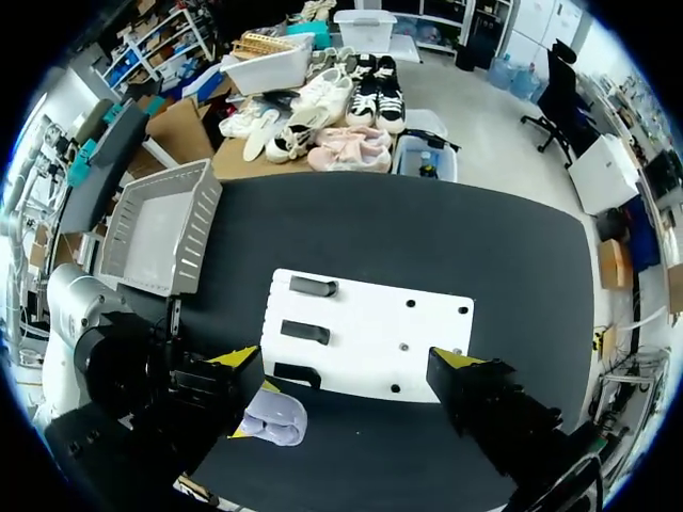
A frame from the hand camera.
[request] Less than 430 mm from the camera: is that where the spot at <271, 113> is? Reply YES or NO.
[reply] NO
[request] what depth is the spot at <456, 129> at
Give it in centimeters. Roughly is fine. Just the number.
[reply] 128
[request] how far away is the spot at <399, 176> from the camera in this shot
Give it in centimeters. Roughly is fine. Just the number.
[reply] 36
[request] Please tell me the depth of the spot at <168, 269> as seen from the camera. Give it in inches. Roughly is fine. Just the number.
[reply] 14
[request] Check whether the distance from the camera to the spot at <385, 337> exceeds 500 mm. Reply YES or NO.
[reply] NO
